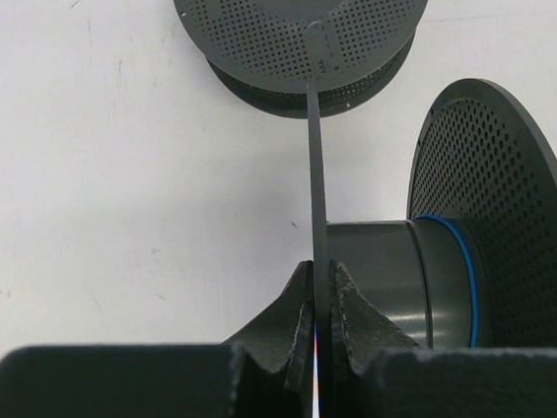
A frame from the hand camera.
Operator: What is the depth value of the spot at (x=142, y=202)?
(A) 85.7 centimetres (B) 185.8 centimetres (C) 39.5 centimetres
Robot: C
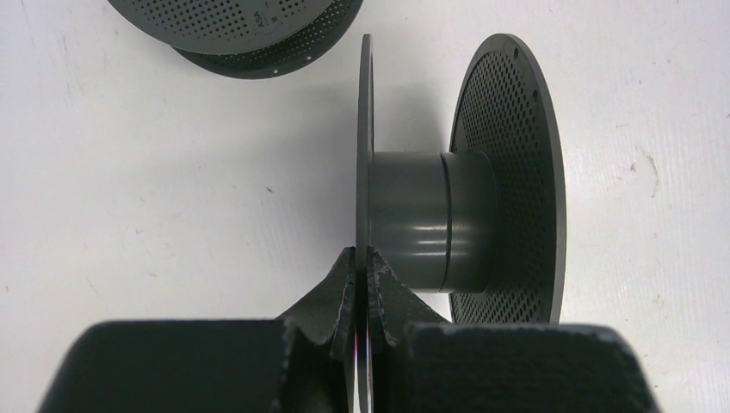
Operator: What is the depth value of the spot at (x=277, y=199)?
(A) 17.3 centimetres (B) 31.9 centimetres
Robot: B
